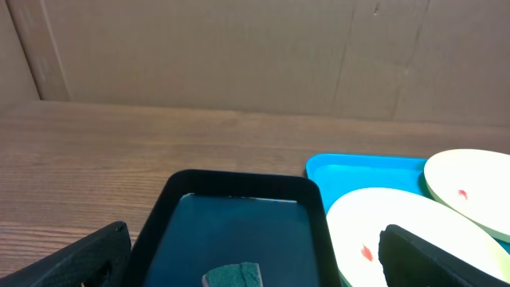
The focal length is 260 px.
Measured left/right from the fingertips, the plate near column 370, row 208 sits 15 centimetres to the right.
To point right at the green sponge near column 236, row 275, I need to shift 2 centimetres to the left and 13 centimetres down.
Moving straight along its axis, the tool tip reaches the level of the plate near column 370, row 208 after 19 centimetres.
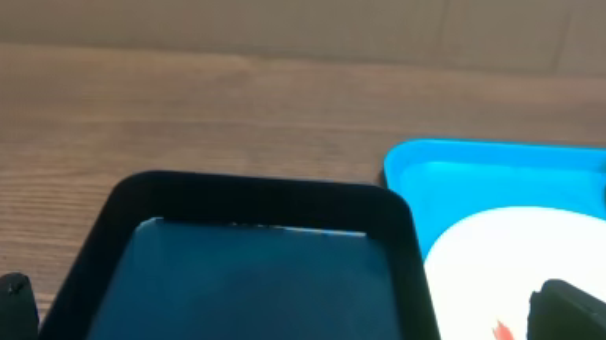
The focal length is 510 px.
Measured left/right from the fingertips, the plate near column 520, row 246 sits 15 centimetres to the right.
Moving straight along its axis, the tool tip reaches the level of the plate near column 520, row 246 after 19 centimetres.
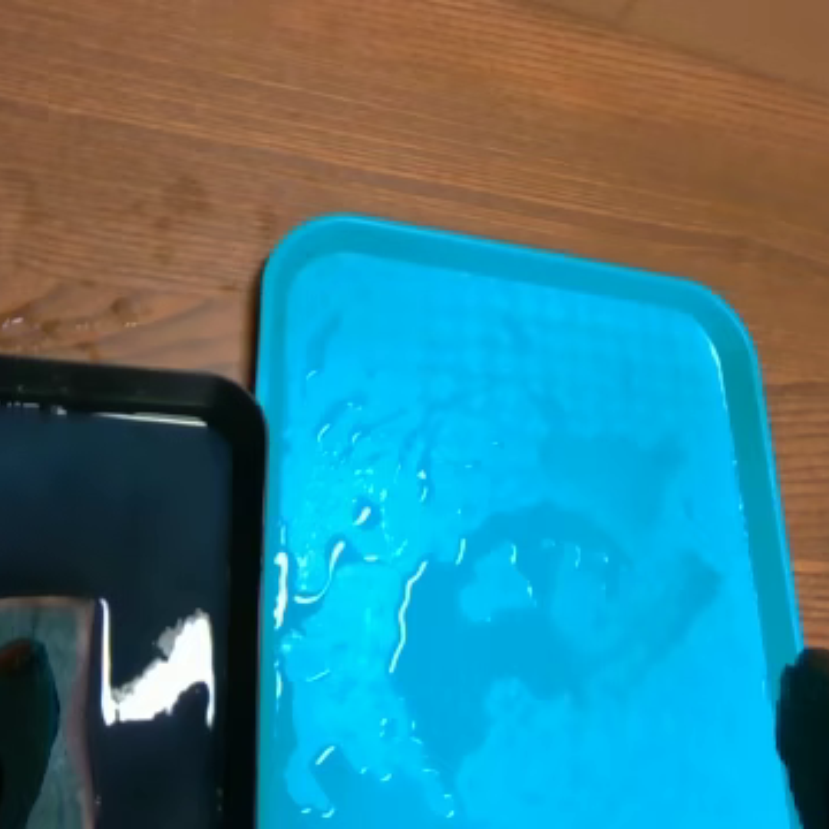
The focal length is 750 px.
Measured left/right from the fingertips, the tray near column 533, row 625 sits 6 centimetres to the right.
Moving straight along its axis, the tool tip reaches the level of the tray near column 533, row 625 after 21 centimetres.
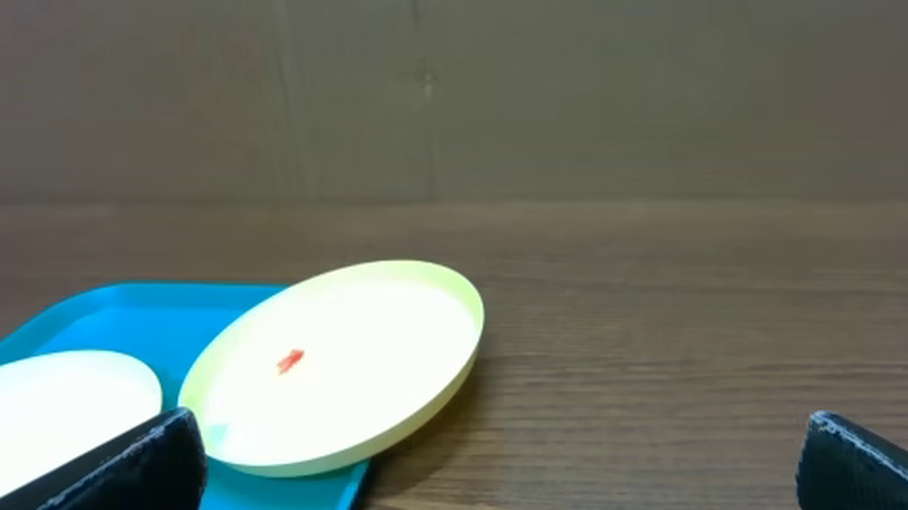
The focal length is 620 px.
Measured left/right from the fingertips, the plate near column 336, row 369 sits 10 centimetres to the left.
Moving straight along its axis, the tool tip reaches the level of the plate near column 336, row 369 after 24 centimetres.
